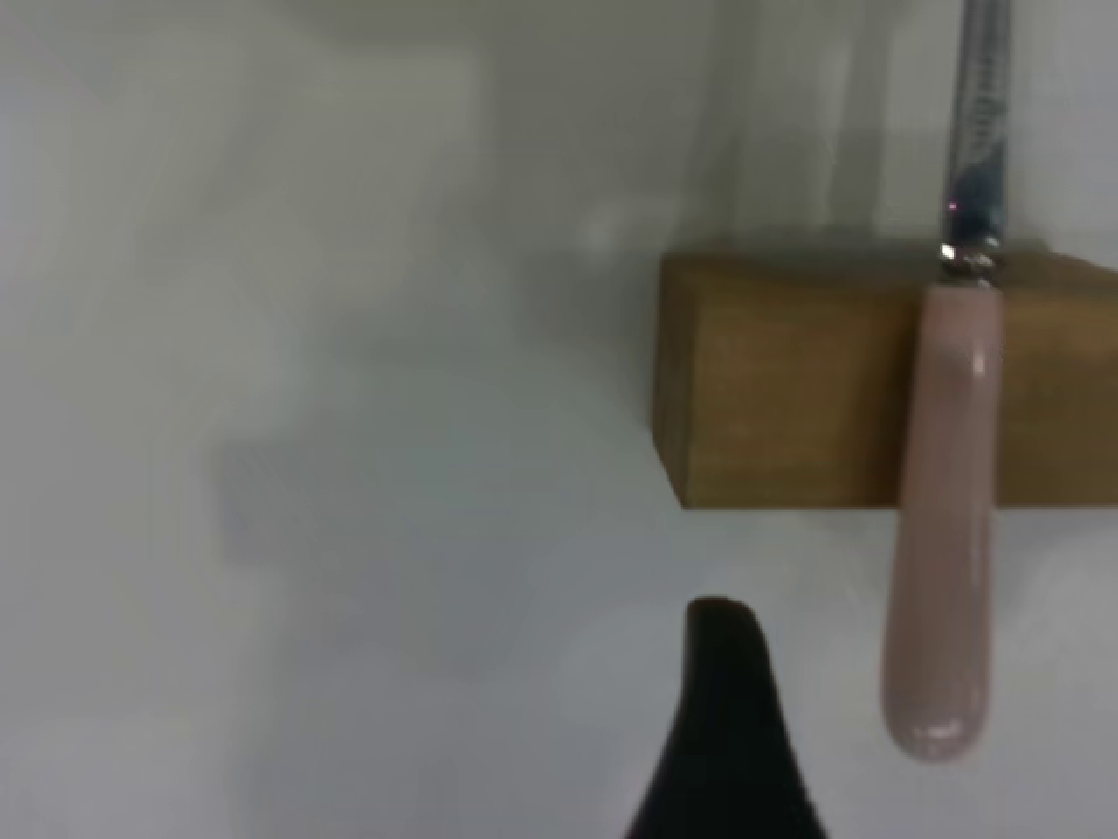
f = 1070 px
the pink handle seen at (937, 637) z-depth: 13.0 cm.
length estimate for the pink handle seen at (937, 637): 5.8 cm.
